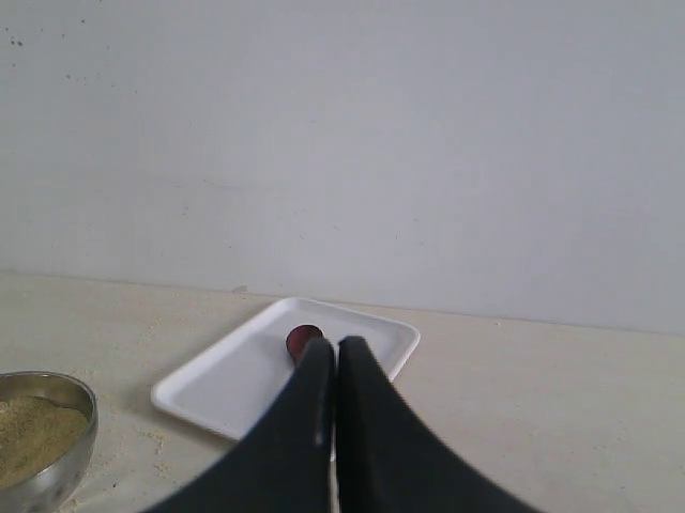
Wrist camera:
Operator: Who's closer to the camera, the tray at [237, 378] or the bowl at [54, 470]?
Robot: The bowl
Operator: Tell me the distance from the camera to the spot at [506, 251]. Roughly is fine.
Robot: Approx. 66cm
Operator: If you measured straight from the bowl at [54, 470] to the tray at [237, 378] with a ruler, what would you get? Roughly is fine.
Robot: Approx. 22cm
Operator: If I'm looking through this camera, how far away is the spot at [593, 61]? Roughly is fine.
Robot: Approx. 57cm
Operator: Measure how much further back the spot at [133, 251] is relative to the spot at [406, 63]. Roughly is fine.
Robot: Approx. 14cm
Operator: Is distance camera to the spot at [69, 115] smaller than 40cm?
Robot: No
